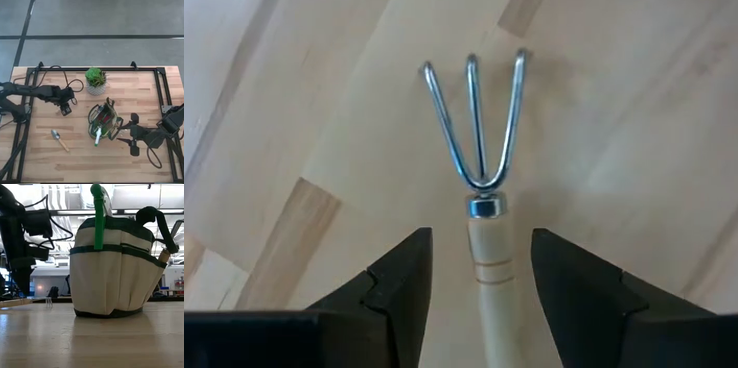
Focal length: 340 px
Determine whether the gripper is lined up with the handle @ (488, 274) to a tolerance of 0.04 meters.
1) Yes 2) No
1)

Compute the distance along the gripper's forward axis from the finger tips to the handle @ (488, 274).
0.008 meters

